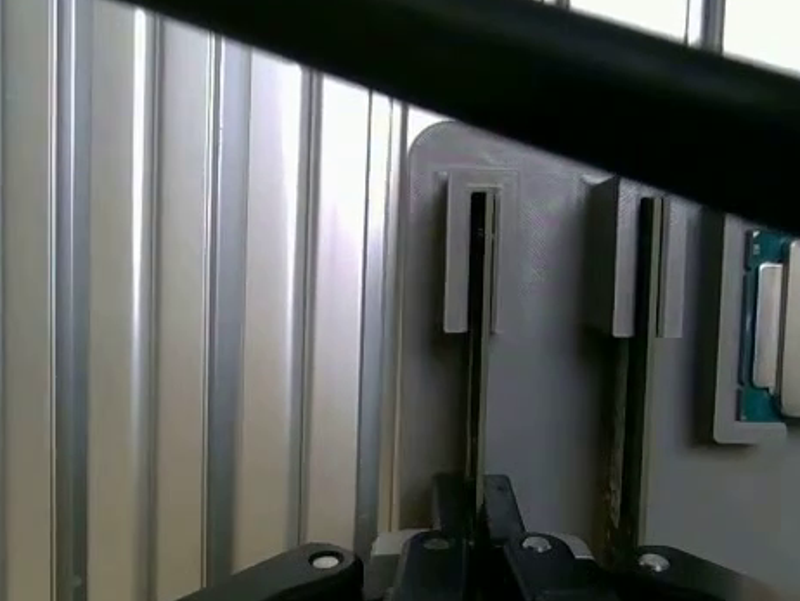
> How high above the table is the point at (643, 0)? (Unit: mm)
0
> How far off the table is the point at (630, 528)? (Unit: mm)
16
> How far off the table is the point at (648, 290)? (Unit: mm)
33
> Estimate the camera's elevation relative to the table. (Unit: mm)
175
